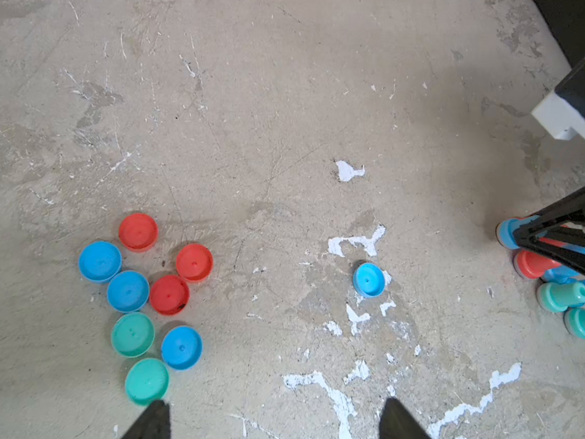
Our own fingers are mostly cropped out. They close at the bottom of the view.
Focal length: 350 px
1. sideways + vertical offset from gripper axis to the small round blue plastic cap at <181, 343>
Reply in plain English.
Move 0.064 meters left and 0.083 meters down.
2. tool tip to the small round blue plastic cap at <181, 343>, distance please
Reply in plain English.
0.152 meters from the fingertips.
